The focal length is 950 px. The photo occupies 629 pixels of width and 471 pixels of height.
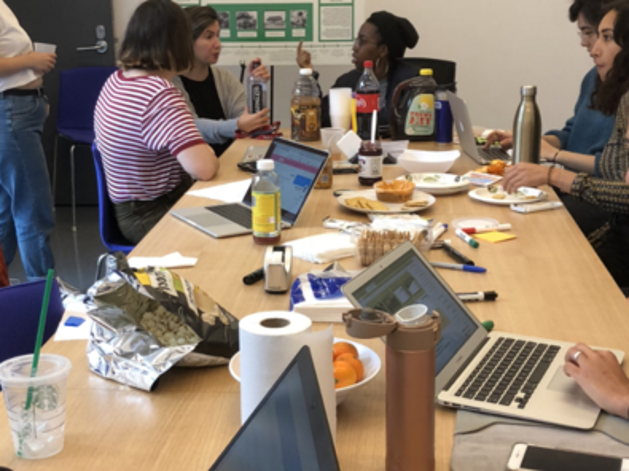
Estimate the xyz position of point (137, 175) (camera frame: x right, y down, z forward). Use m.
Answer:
(-0.61, -0.21, 3.30)

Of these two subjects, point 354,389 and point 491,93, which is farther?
point 491,93

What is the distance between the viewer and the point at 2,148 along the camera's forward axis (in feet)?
13.7

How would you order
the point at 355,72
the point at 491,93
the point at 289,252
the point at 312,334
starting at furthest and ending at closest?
the point at 491,93 → the point at 355,72 → the point at 289,252 → the point at 312,334

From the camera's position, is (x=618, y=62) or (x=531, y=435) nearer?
(x=531, y=435)

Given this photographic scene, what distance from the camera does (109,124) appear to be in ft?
10.7

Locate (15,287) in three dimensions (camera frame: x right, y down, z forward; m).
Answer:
(-0.59, 0.10, 1.87)

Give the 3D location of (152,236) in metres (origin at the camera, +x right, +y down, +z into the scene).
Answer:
(-0.41, 0.00, 2.43)

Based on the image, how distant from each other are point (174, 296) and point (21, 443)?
1.17 ft

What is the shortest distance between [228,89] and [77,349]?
2.86m

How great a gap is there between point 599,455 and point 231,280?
1003 mm

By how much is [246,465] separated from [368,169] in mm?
2123

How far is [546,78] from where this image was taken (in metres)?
5.73

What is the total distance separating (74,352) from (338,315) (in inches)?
19.0

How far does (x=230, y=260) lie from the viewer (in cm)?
222

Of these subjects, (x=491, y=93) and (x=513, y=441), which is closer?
(x=513, y=441)

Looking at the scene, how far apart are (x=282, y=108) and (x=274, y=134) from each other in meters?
1.86

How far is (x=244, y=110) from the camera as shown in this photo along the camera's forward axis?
4.42 metres

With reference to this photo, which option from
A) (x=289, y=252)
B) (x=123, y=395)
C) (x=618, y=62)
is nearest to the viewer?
(x=123, y=395)

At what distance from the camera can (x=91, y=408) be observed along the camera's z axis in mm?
1439

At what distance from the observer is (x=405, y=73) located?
15.4 feet

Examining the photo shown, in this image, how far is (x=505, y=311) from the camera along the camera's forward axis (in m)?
1.84

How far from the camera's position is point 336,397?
1.42 meters
